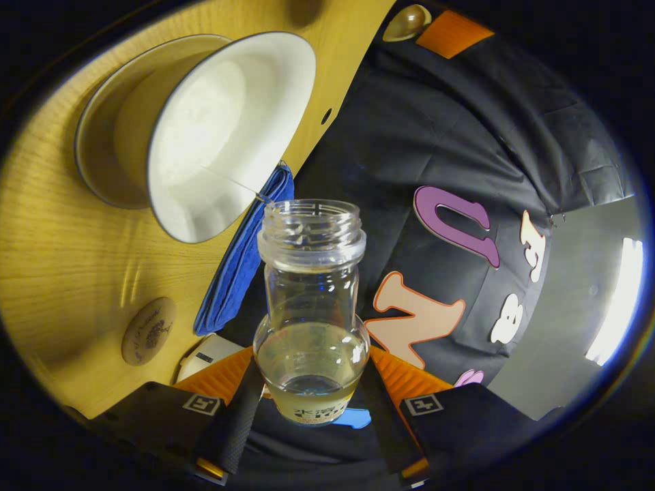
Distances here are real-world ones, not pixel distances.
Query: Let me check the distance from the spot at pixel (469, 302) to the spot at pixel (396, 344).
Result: Approx. 0.301 metres
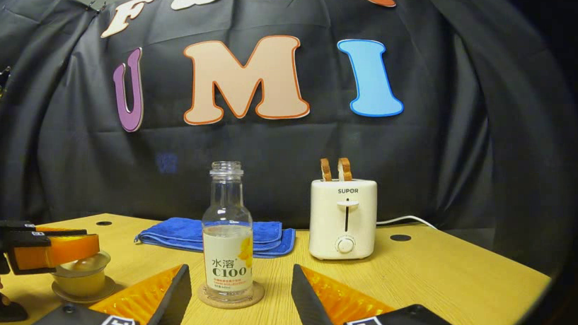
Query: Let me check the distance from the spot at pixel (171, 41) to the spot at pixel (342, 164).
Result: Approx. 0.766 metres
